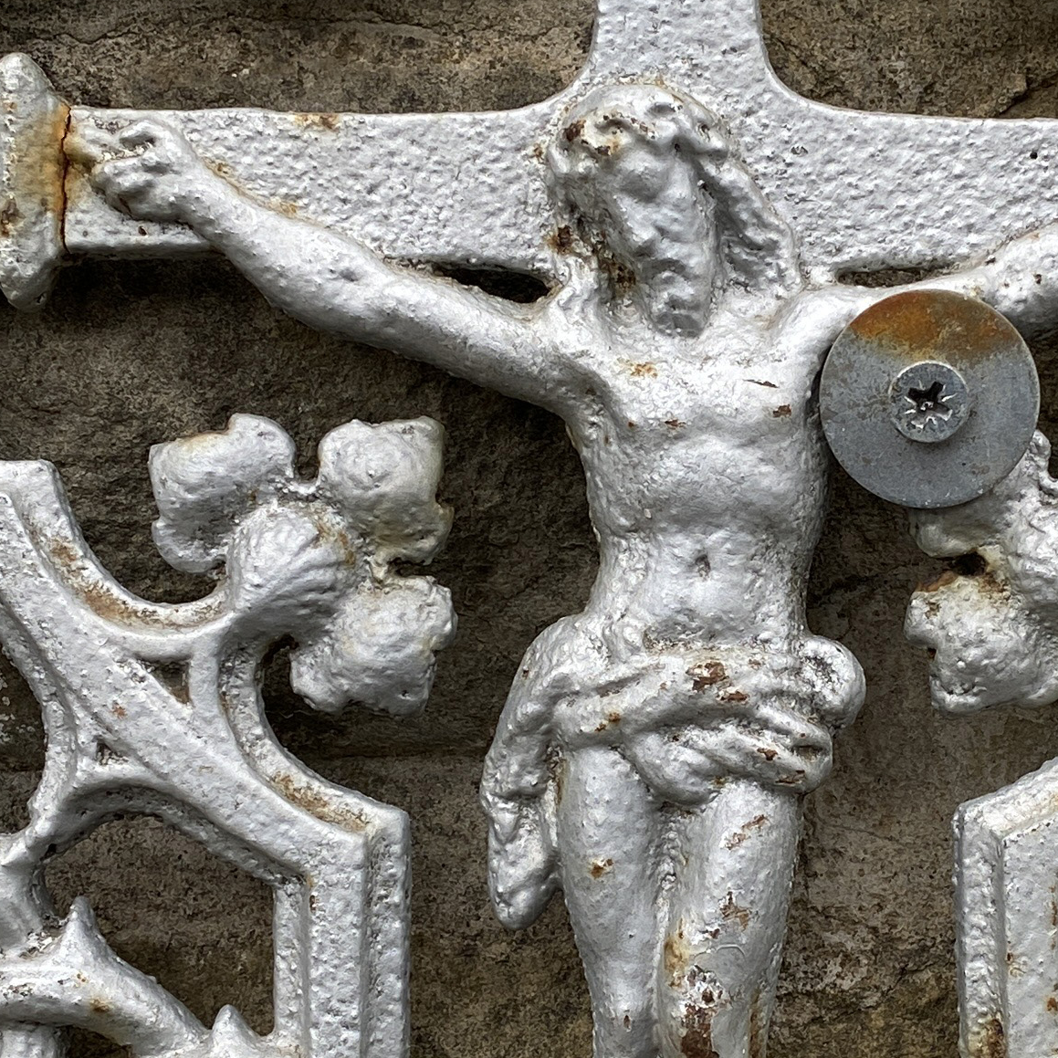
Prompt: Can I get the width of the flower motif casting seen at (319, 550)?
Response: Somewhere near 1.6 inches.

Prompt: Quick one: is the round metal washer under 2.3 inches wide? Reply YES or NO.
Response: YES

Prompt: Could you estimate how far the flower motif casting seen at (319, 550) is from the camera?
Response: That's 21.4 inches.

